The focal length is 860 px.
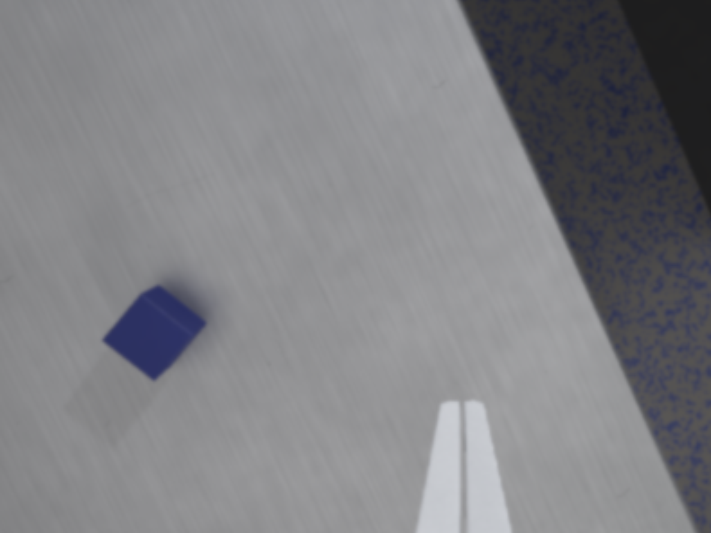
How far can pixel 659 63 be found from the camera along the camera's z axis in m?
1.13

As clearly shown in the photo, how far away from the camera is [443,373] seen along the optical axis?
397 millimetres

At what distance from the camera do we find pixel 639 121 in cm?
120.1

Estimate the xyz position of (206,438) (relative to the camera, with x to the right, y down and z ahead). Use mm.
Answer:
(-66, 77, 406)

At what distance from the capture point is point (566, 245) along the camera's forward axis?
387 millimetres

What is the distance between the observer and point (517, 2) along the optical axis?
3.907 ft

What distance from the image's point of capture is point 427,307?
0.39m

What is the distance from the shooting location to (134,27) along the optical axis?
0.39 meters

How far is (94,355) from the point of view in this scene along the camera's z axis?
405 millimetres

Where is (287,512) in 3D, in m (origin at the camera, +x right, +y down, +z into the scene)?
(-0.030, 0.112, 0.408)
